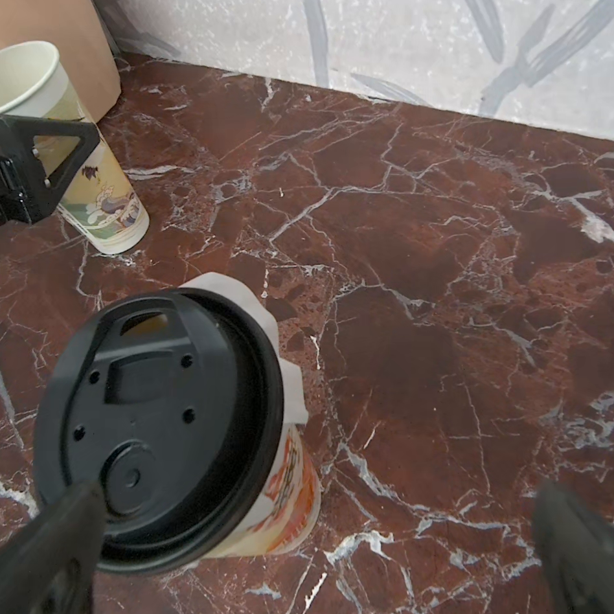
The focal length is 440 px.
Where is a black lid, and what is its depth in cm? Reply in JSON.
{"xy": [162, 403], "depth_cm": 14.2}
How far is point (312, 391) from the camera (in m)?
0.325
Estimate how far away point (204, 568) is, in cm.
27.5
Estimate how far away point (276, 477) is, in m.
0.154
